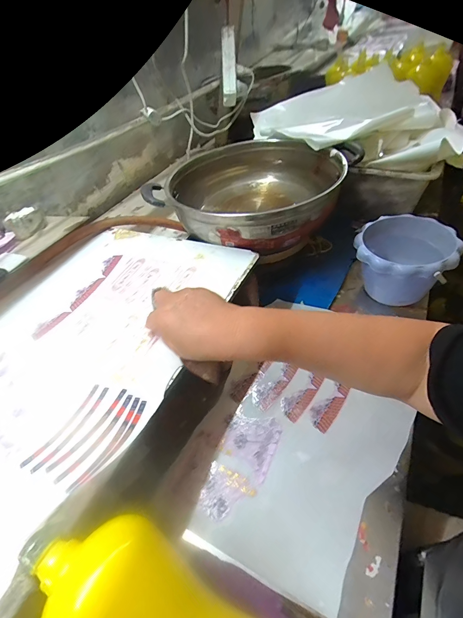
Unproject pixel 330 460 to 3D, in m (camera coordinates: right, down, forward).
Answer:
(0.130, 0.199, 0.420)

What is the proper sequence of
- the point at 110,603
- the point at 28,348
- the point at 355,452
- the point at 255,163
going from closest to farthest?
the point at 110,603, the point at 355,452, the point at 28,348, the point at 255,163

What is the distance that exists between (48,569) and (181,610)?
4.29 inches

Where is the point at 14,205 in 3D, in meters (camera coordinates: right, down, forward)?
(-0.525, -0.249, 0.774)

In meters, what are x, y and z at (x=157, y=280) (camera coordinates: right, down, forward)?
(-0.123, -0.047, 0.529)

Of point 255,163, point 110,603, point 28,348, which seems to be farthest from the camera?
point 255,163

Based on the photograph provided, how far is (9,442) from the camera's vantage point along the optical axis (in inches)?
14.50

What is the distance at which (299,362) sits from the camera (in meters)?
0.34

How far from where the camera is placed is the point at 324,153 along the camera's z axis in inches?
25.53

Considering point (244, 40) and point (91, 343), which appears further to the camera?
point (244, 40)

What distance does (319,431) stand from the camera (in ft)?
1.46

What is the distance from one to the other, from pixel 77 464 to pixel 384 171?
0.75 meters

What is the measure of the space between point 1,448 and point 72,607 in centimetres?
20.8

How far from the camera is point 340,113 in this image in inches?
35.91

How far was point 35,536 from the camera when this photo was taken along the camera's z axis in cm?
26.3

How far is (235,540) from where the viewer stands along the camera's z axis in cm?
37.0

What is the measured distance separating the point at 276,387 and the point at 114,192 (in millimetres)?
904

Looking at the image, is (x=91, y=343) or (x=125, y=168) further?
(x=125, y=168)

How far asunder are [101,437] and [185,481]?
14.0 centimetres

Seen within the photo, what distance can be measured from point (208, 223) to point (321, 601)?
1.664 ft

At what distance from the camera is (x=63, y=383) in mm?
414

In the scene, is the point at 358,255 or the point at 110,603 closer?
the point at 110,603

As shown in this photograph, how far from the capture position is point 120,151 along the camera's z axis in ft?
3.37
